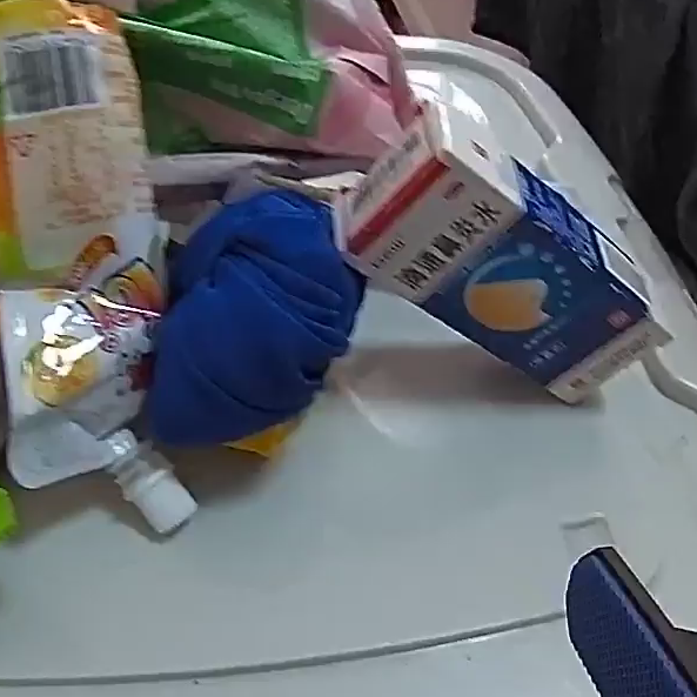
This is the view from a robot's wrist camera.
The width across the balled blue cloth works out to 5.1 centimetres.
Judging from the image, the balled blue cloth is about 7.3 centimetres long.
